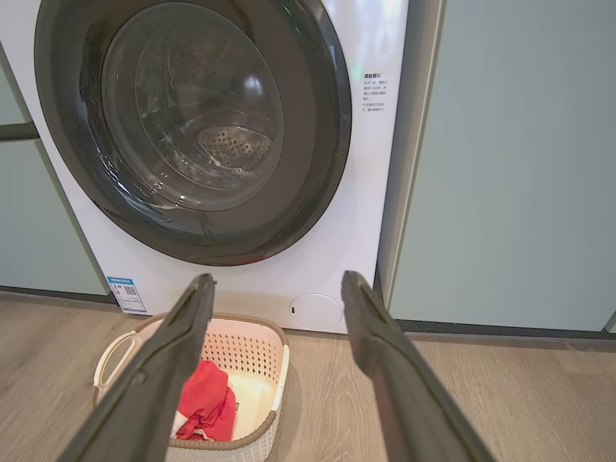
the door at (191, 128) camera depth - 50.2 cm
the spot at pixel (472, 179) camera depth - 50.2 cm
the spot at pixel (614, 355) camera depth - 70.7 cm
